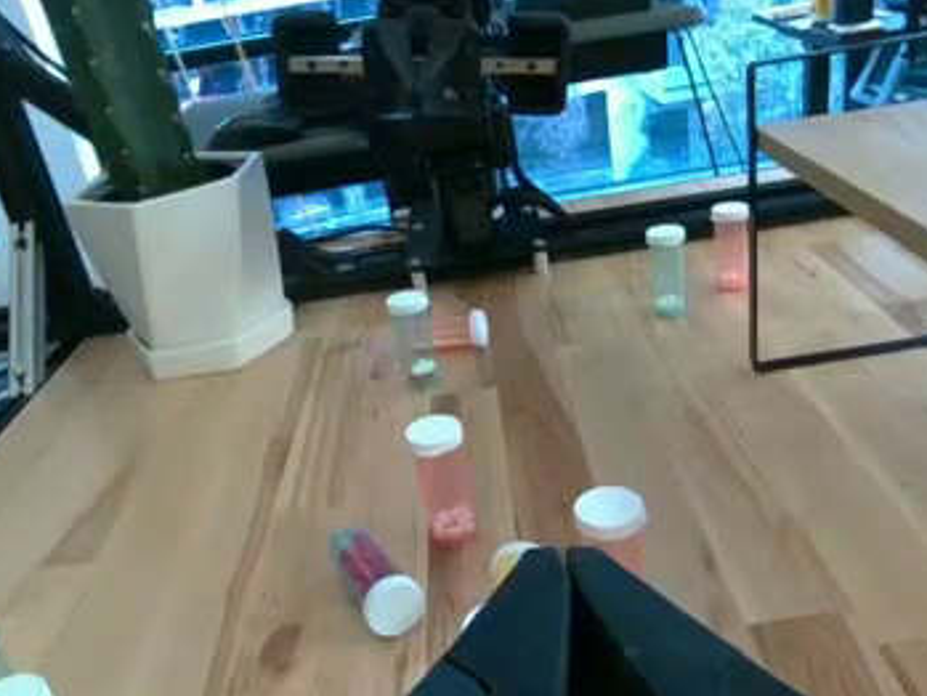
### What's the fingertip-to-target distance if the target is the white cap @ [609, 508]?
0.22 meters

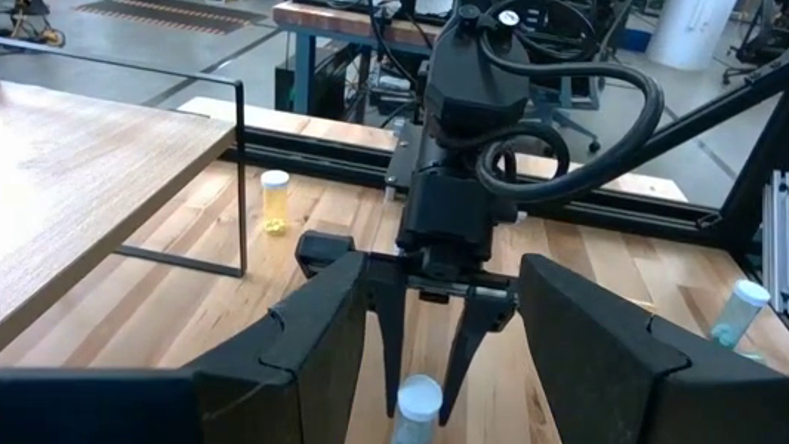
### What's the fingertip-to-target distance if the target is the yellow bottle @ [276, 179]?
0.38 meters

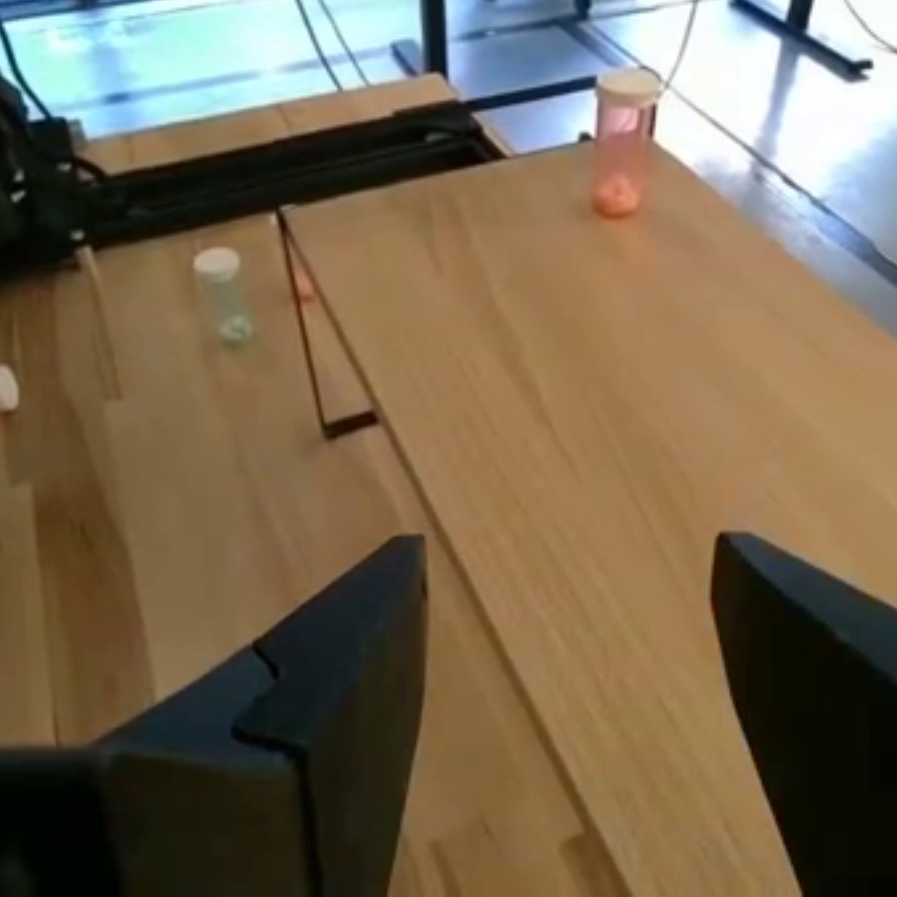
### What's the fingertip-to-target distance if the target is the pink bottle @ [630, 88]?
0.30 meters

